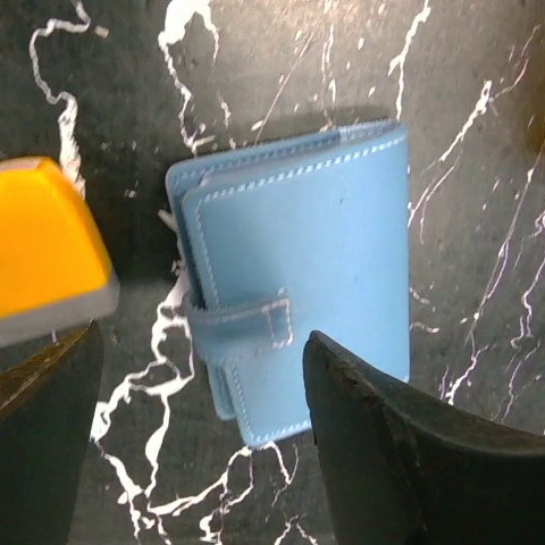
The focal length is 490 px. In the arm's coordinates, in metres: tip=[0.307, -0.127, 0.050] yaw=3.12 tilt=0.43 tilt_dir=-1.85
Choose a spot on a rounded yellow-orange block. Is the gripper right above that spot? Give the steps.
Rounded yellow-orange block: pixel (24, 244)
Spot straight below the gripper: (195, 317)
Gap right in the image ≈ -0.051 m
Gap up in the image ≈ 0.027 m
Image right, in the arm's axes = (cos(yaw), sin(yaw)) = (cos(3.12), sin(3.12)) = (-1.000, 0.022)
Image up, in the arm's axes = (-sin(yaw), cos(yaw)) = (-0.022, -1.000)
Move = gap right × image right + gap up × image up = -0.051 × (-1.000, 0.022) + 0.027 × (-0.022, -1.000) = (0.050, -0.028) m
Goal = tip + move = (0.307, -0.127) + (0.050, -0.028) = (0.357, -0.155) m
Length of the move = √(0.050² + (-0.028)²) = 0.057 m
Lined up (within 0.02 m)? 0.057 ≥ 0.02, so no
